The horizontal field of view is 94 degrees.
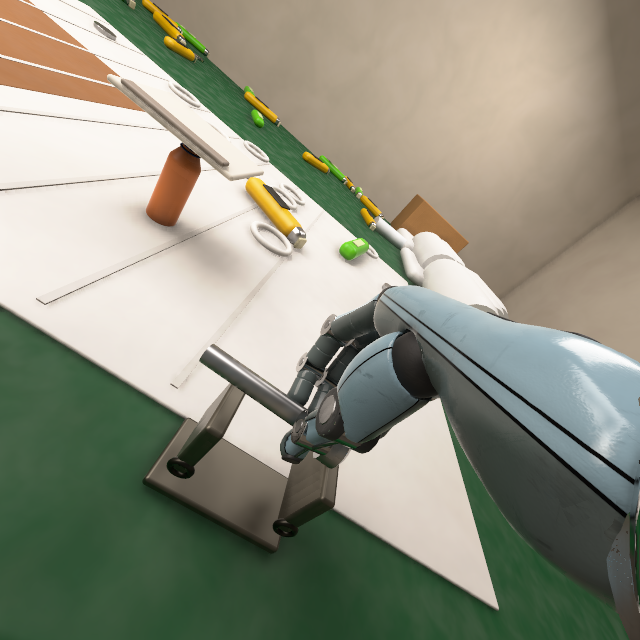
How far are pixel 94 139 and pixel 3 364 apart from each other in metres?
0.430

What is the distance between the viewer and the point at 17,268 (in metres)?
0.260

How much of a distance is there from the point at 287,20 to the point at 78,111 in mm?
2418

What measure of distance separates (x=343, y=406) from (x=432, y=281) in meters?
1.173

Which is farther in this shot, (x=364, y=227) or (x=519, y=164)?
(x=519, y=164)

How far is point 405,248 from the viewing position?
1.589m

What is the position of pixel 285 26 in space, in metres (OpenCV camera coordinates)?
(-0.248, -2.109, 2.134)

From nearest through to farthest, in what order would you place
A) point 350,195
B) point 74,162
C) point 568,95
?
1. point 74,162
2. point 350,195
3. point 568,95

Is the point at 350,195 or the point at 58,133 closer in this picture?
the point at 58,133

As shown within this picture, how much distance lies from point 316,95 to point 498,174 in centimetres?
156.4

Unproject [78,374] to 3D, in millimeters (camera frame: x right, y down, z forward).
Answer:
(-195, 44, 240)

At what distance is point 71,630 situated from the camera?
6.19 inches

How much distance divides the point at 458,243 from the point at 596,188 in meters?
1.383

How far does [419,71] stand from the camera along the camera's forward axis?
7.028 feet

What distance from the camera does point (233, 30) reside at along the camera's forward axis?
218.8 cm

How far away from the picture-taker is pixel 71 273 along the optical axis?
290mm

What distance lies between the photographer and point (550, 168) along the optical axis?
2300mm

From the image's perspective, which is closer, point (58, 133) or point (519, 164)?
point (58, 133)

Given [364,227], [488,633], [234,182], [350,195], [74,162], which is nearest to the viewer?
[488,633]

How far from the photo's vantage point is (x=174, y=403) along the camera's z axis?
26.9 cm

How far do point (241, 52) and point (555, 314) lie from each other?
10.114 ft

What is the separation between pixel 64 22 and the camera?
730mm

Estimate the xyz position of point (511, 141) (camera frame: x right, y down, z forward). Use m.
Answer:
(1.455, -1.356, 2.256)
